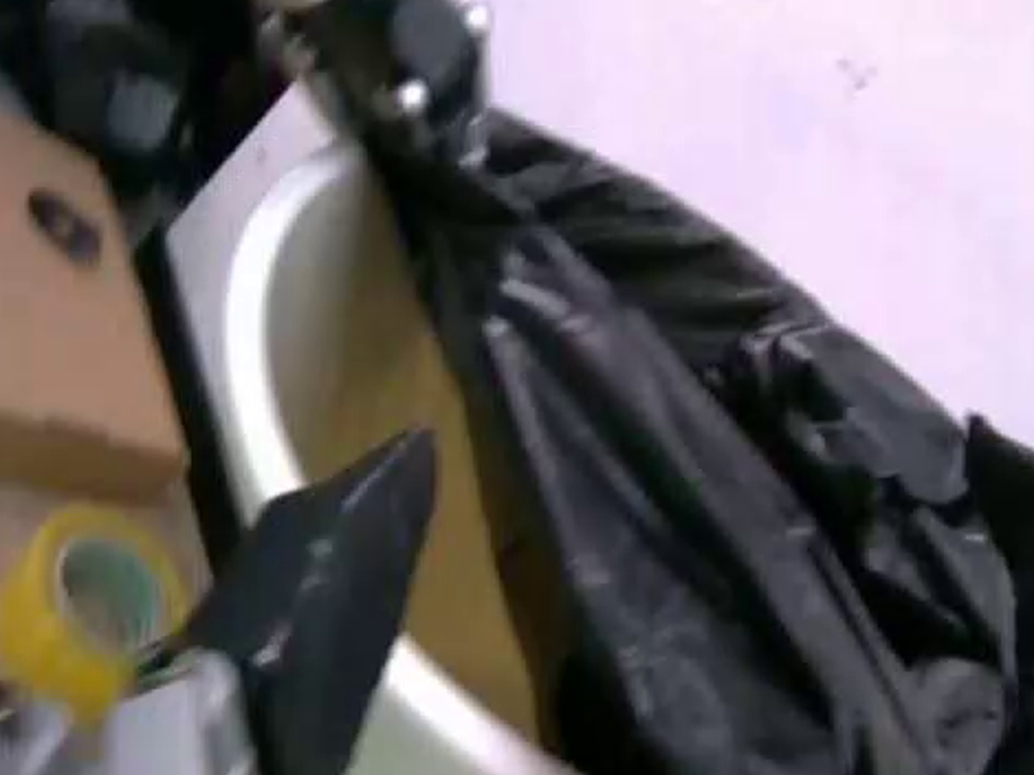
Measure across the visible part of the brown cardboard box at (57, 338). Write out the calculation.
Actual span ≈ 29.4 cm
Opposite edges: (57, 142), (57, 487)
Apparent span = 487 - 142 = 345 px
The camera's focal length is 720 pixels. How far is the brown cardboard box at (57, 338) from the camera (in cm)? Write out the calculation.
Distance = focal length · actual span / apparent span = 720 · 29.4 / 345 = 61.4 cm
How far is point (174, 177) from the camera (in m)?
0.805
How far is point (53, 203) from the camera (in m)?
0.659
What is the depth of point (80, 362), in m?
0.598
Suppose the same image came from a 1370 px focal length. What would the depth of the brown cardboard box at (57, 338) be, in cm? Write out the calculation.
Distance = focal length · actual span / apparent span = 1370 · 29.4 / 345 = 116.7 cm
